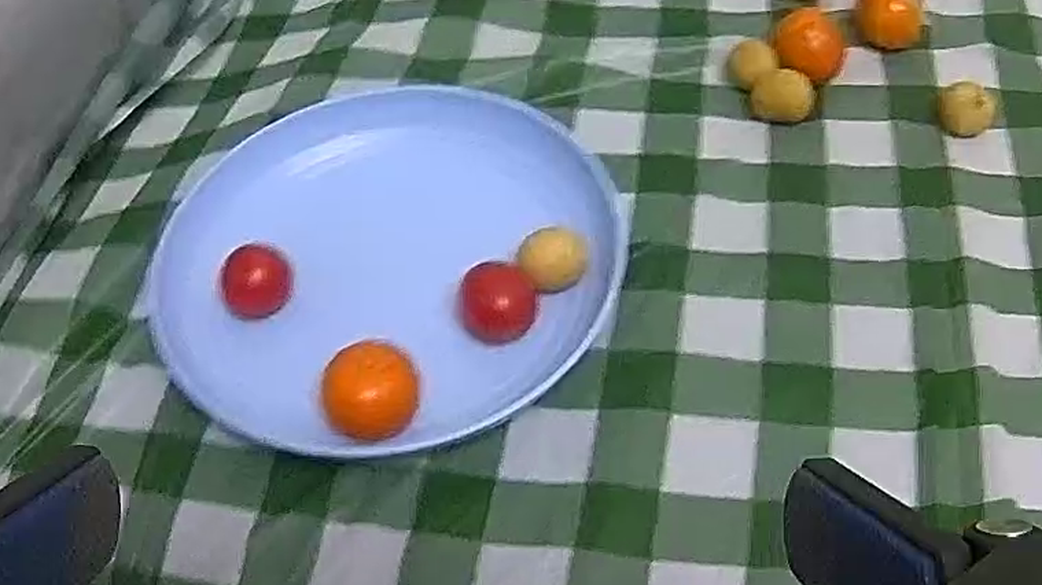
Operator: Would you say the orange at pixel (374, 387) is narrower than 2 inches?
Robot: yes
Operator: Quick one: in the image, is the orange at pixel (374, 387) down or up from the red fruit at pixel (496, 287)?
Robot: down
